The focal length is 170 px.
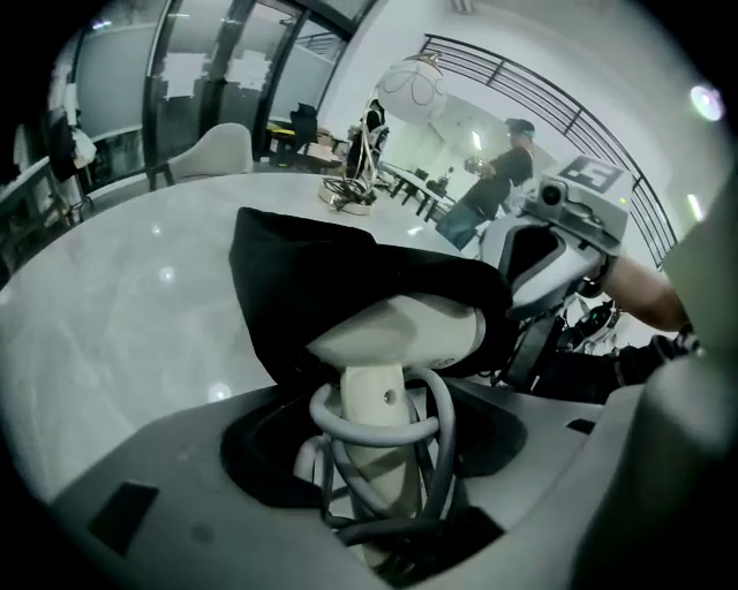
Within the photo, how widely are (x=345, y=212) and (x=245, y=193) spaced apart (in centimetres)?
22.5

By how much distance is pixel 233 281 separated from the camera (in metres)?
0.167

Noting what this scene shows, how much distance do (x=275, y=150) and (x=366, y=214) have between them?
9.749 feet

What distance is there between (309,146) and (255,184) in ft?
7.048

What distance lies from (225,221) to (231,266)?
0.107 meters

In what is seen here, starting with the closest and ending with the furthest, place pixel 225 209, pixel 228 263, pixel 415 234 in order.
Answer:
pixel 228 263, pixel 225 209, pixel 415 234

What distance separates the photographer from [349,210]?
389 millimetres

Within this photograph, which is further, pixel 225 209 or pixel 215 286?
pixel 225 209

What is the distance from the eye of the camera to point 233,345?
13.2 centimetres

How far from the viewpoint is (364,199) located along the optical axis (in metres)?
0.393

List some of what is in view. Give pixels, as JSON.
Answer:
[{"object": "hair dryer", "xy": [399, 335]}, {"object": "cloth bag", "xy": [310, 259]}]

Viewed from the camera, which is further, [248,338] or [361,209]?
[361,209]

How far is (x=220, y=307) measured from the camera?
5.73 inches

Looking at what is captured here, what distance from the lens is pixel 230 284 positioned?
0.165 metres

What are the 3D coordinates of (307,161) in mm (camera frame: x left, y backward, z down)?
(800, -1751, -1617)

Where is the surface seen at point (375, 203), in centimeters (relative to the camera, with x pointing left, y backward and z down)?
(-0.8, -53.3, -29.9)

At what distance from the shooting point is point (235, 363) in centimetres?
12.4

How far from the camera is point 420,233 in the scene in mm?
534
